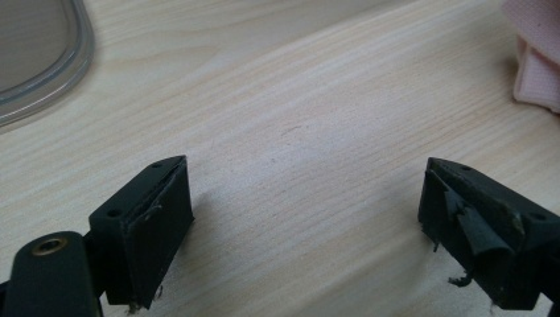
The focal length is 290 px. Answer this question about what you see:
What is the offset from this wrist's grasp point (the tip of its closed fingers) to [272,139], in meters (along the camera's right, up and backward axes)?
(-0.013, 0.015, -0.004)

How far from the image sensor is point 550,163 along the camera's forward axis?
0.365 ft

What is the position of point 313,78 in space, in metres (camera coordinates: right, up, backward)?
(0.015, 0.037, -0.132)

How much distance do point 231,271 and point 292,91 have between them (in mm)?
78

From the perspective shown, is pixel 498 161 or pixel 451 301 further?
pixel 498 161

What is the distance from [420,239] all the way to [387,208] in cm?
1.5

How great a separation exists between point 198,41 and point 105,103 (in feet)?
0.175

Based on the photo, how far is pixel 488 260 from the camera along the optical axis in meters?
0.065

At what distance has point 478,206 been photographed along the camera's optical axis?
0.225ft

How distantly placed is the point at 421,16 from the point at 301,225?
0.131 m

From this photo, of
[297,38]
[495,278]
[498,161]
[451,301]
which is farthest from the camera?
[297,38]

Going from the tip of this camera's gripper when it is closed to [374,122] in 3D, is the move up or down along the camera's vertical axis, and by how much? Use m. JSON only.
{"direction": "up", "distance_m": 0.023}

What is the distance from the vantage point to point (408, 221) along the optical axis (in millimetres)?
101

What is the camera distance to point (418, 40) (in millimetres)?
144

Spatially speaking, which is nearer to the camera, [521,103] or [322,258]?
[322,258]

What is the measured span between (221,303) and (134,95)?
0.313ft

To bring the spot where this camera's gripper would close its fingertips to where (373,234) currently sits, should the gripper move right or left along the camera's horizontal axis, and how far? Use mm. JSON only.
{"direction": "right", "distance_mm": 23}

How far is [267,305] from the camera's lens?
0.292 ft

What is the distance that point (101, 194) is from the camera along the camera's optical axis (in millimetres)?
106

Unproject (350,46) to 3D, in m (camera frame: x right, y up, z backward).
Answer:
(0.035, 0.055, -0.142)

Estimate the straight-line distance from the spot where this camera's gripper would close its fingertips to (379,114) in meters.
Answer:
0.043

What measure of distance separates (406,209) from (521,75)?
83mm

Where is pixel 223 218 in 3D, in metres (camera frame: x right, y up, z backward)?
(-0.020, -0.021, -0.102)

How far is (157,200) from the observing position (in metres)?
0.069

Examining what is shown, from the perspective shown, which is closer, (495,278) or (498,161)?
(495,278)

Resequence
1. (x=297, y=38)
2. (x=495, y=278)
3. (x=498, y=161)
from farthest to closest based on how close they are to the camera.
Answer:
(x=297, y=38)
(x=498, y=161)
(x=495, y=278)

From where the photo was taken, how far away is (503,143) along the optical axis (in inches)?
4.56
